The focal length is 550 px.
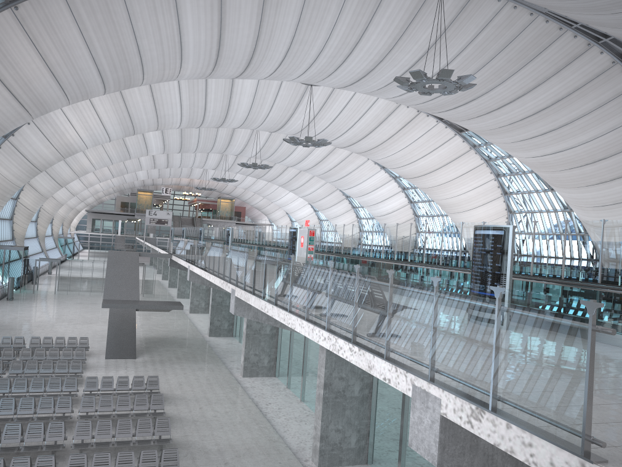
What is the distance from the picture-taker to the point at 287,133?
54.5 meters

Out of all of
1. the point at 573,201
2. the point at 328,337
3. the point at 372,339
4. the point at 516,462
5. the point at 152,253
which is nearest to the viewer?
the point at 516,462

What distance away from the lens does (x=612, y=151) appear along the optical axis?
37290 millimetres

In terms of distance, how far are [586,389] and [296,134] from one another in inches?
2052

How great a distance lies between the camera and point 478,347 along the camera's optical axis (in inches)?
189

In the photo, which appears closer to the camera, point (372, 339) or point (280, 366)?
point (372, 339)

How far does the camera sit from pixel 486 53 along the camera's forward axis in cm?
3162

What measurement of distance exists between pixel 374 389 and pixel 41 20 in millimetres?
20787

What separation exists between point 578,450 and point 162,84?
140 ft

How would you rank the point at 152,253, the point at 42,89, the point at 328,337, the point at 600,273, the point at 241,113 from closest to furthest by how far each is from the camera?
the point at 328,337 → the point at 600,273 → the point at 42,89 → the point at 152,253 → the point at 241,113

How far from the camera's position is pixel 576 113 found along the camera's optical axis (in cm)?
3539

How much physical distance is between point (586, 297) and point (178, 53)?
2507 centimetres

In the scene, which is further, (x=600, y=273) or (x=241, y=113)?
(x=241, y=113)

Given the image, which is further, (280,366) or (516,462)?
(280,366)

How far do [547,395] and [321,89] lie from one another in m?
43.9

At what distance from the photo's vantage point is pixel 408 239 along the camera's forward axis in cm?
1858

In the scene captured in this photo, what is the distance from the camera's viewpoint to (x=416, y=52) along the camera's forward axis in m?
31.6

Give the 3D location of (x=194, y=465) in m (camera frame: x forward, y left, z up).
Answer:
(14.92, 3.20, -6.33)

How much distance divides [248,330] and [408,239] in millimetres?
9913

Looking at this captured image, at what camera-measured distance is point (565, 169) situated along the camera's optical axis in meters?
40.4

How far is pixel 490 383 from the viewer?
4636mm

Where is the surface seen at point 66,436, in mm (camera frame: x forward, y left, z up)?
(15411, 6897, -5725)

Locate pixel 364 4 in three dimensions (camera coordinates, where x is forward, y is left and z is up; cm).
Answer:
(2788, -273, 1171)
